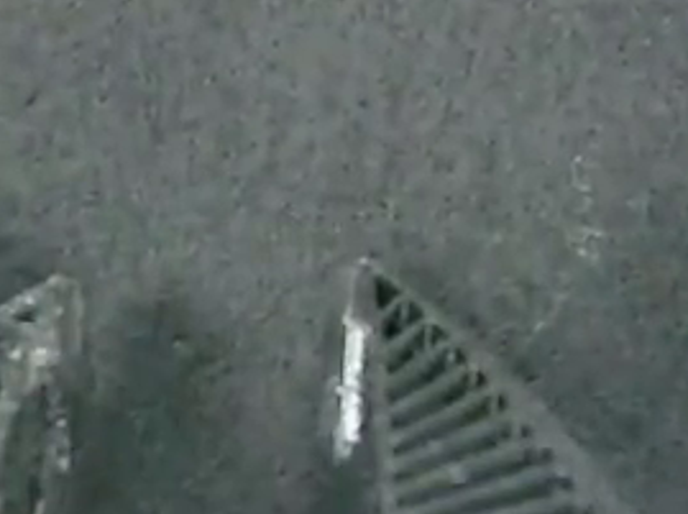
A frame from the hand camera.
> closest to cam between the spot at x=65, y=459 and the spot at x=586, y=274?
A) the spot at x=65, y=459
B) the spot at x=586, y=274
A)
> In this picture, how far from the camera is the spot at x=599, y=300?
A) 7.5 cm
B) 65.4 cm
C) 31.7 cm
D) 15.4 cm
D)
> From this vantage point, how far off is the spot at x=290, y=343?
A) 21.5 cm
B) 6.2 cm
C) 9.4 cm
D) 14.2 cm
D)
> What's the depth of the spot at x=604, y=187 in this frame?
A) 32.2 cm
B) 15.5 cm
B)
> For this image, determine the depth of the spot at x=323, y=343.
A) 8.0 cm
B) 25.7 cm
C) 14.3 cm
C)
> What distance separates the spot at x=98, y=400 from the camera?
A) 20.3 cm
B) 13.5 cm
B)
